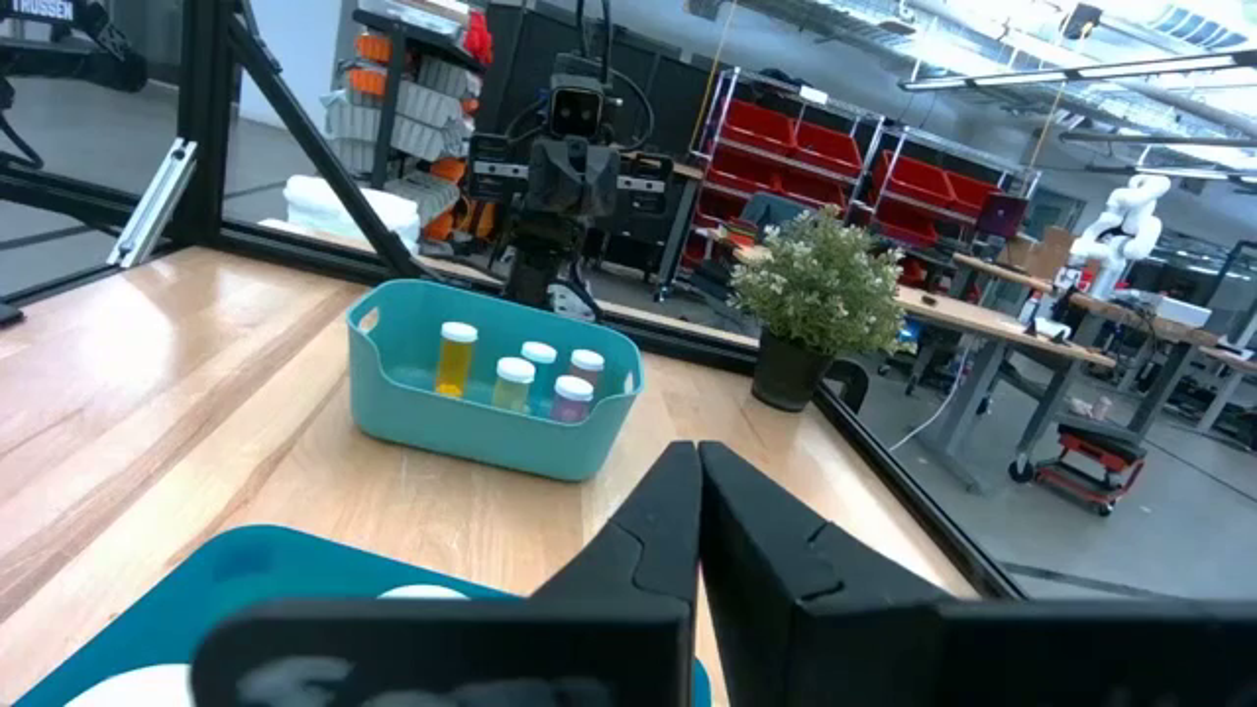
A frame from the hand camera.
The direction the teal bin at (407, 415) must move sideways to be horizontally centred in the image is right.
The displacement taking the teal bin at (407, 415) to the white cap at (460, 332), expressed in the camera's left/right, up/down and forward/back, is 1.6 centimetres right, 5.6 centimetres up and 6.8 centimetres forward.
